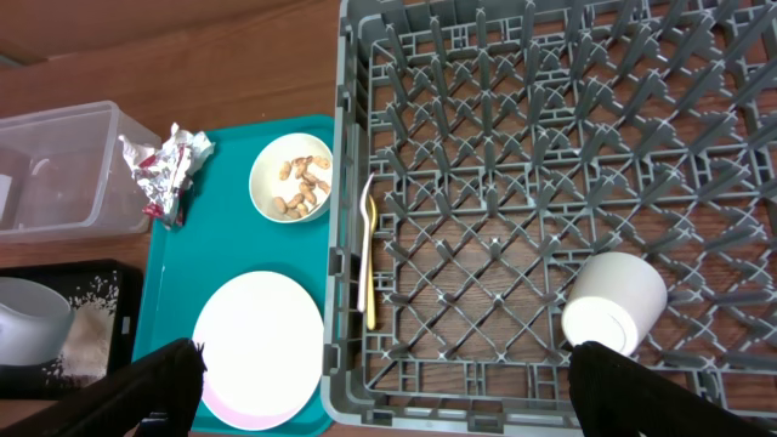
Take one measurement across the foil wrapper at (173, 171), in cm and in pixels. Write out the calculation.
Actual size ~ 11.6 cm
Edge pixels: (166, 141), (184, 220)
Size in the image = sqrt((184 - 166)**2 + (220 - 141)**2) = 81 px
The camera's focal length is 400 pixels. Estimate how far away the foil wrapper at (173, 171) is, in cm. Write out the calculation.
Distance = focal length * actual size / size in the image = 400 * 11.6 / 81 = 57.3 cm
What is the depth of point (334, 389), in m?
0.379
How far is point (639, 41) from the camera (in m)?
0.402
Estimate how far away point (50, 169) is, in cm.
69.3
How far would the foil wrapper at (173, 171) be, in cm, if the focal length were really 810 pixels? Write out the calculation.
Distance = focal length * actual size / size in the image = 810 * 11.6 / 81 = 116.0 cm
